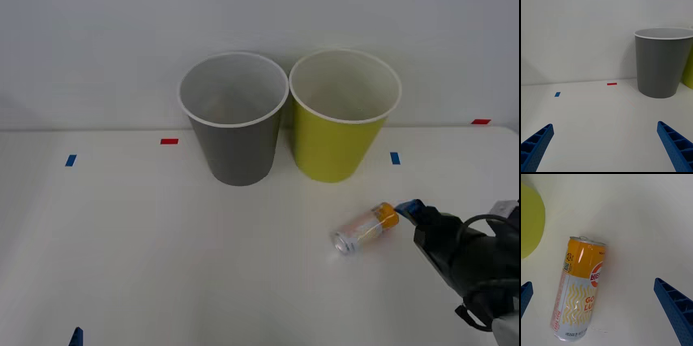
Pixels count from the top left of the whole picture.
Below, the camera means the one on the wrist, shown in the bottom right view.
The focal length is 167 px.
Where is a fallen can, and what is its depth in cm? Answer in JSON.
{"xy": [579, 291], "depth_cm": 20.8}
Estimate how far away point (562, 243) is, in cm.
29.3
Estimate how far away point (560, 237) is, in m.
0.30
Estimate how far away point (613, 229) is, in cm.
24.2
